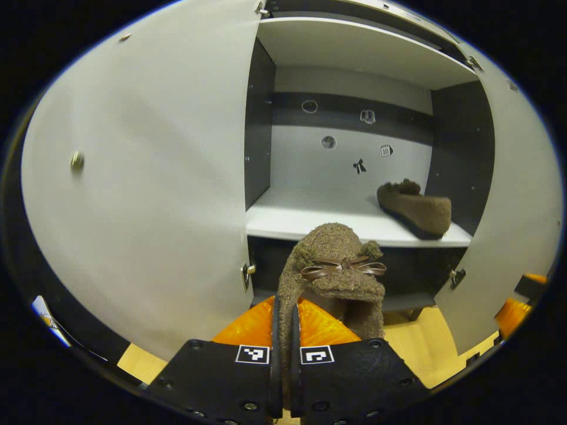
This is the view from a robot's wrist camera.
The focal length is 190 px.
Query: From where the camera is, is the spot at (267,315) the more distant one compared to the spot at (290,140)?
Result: No.
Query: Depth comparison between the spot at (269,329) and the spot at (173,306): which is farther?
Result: The spot at (173,306).
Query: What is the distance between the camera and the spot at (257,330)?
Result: About 8.4 cm.
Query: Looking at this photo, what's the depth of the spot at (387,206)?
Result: About 34.3 cm.
